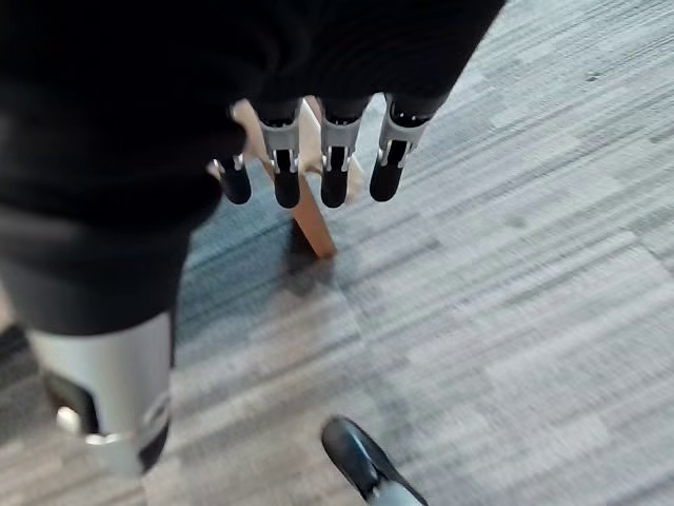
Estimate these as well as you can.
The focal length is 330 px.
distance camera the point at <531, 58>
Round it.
Close to 28 in.

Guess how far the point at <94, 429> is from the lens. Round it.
Estimated at 5 in.

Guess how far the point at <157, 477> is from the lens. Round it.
Roughly 23 in.

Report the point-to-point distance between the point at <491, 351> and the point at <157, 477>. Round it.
Best guess: 24 in.

